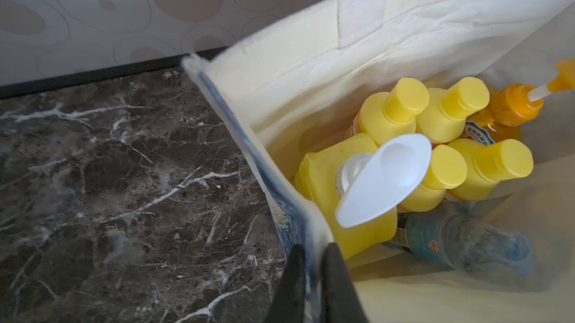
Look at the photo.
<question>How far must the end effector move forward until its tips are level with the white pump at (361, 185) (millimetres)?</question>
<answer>approximately 17 millimeters</answer>
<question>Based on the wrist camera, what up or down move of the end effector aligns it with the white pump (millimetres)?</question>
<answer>21 millimeters up</answer>
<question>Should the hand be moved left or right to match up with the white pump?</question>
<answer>right</answer>
